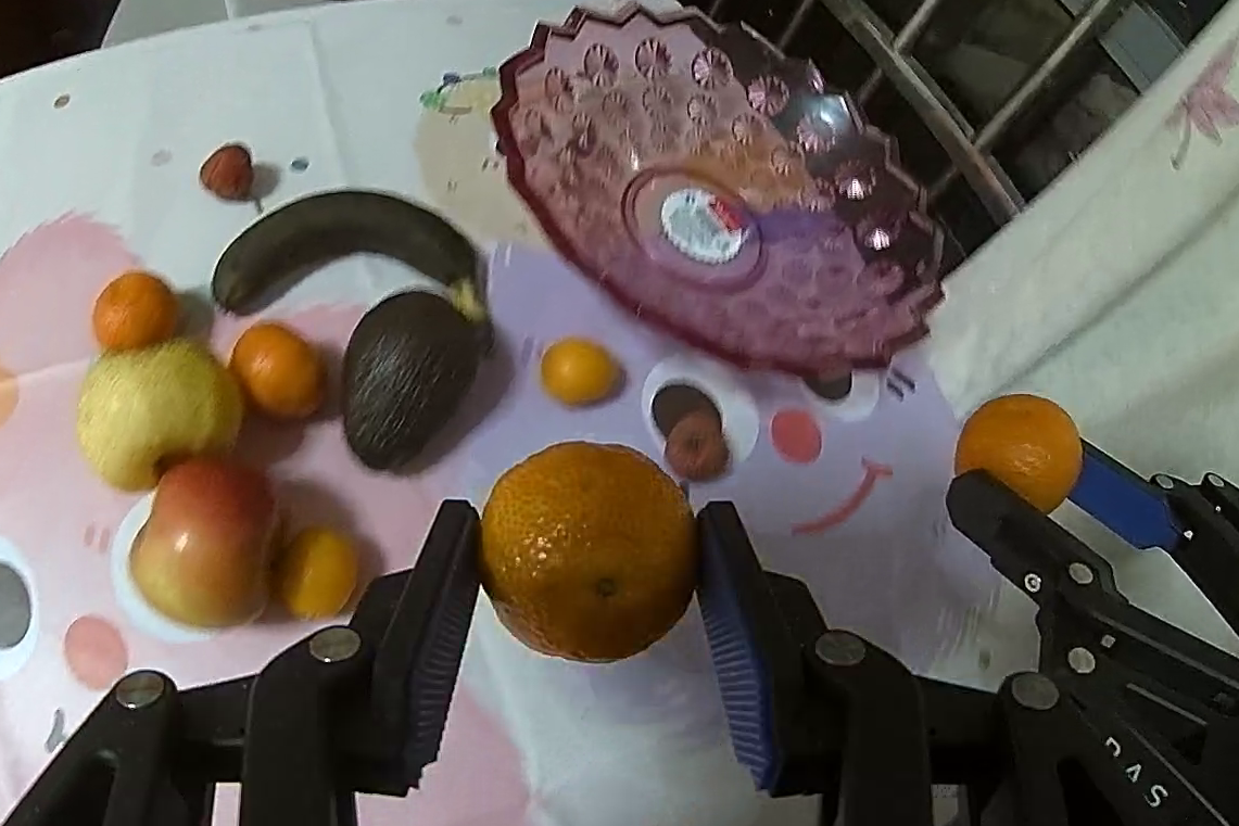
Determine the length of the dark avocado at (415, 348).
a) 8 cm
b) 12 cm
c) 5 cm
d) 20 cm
a)
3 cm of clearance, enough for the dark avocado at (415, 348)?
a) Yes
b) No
b)
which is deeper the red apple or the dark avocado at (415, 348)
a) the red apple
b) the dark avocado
b)
